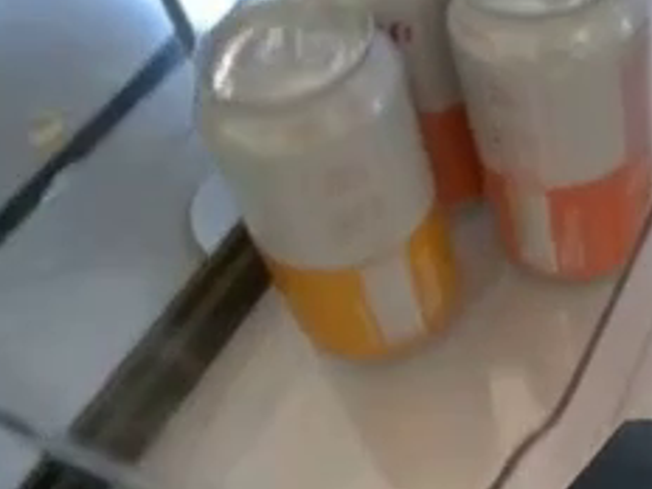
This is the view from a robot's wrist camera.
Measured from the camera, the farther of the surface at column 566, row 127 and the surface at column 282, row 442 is the surface at column 282, row 442.
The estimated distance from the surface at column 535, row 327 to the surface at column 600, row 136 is 87 mm.
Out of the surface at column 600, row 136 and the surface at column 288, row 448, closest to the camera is the surface at column 600, row 136.
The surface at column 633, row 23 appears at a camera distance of 274 mm.
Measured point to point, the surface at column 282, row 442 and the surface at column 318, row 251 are 84 mm apart.
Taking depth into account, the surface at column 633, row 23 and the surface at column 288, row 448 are 192 mm apart.
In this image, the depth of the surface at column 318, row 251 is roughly 300 mm.
